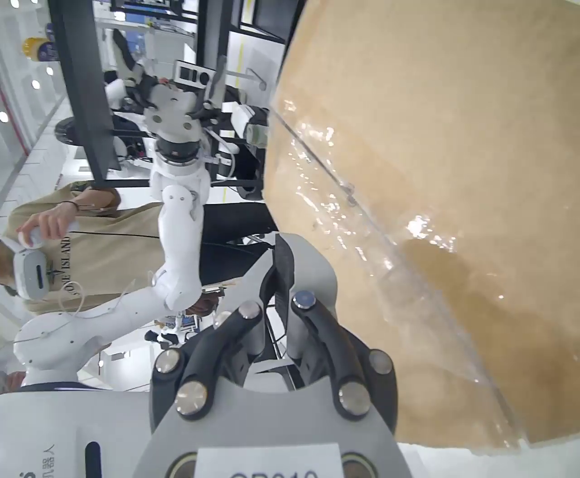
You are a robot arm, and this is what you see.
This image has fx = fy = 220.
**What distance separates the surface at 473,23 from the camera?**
I'd estimate 8.4 centimeters.

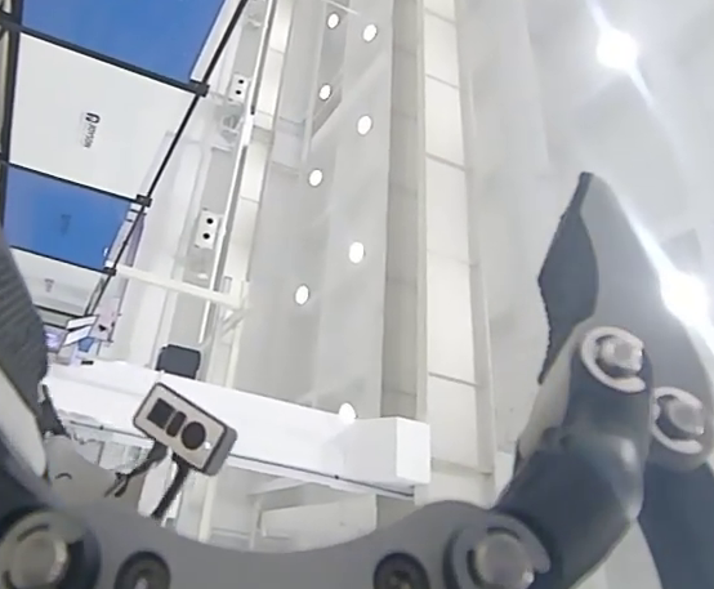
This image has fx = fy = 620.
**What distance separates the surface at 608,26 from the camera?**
I'd estimate 463.8 centimeters.

